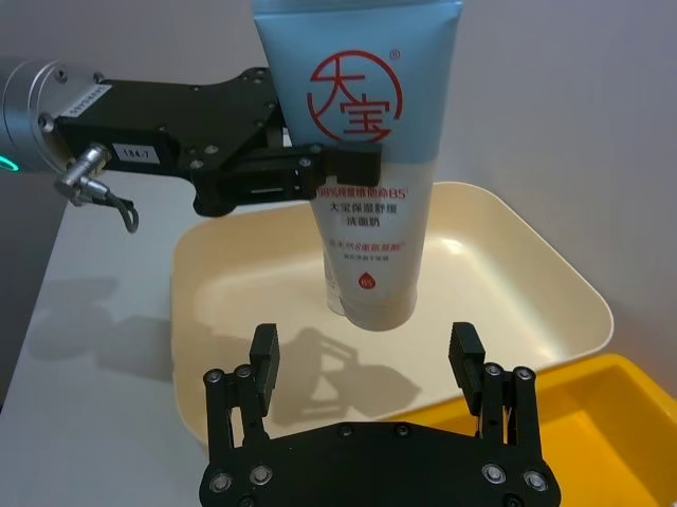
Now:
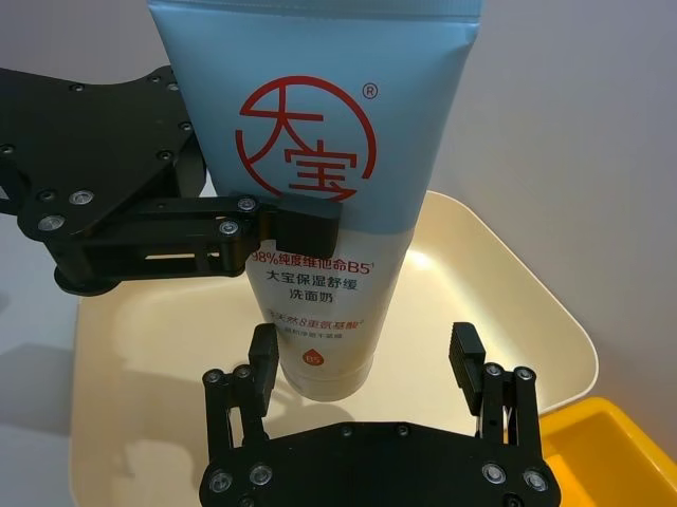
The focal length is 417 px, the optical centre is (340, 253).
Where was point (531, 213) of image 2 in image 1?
[550, 195]
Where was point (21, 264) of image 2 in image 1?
[122, 256]
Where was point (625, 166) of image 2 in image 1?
[625, 147]
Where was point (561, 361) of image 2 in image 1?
[580, 324]
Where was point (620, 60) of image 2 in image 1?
[615, 57]
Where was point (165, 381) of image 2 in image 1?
[240, 345]
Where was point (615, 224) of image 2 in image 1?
[620, 198]
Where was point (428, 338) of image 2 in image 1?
[462, 311]
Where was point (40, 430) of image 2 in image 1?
[148, 379]
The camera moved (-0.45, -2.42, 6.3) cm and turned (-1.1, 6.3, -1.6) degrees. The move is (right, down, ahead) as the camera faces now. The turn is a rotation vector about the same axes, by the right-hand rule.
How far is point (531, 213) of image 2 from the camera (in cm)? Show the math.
In image 1: (550, 195)
Lens distortion: small
With the camera's turn undone = (550, 195) rotated by (1.1, -6.3, 1.6) degrees = (497, 195)
Shift in x = 497 - 531 = -34 px
Pixels from centre = 497 - 340 = 157 px
Depth = (focal length * move right - pixels from centre * move ahead) / shift = (417 * (-0.45) - 157 * 6.3) / (-34) = (-187.65 - 989.1) / (-34) = -1176.75 / (-34) = 34.6 cm
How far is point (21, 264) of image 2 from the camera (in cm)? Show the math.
In image 1: (122, 256)
Lens distortion: small
With the camera's turn undone = (122, 256) rotated by (1.1, -6.3, 1.6) degrees = (60, 241)
Shift in x = 60 - 21 = 39 px
Pixels from centre = 60 - 340 = -280 px
Depth = (focal length * move right - pixels from centre * move ahead) / shift = (417 * (-0.45) - (-280) * 6.3) / 39 = (-187.65 - (-1764)) / 39 = 1576.35 / 39 = 40.4 cm
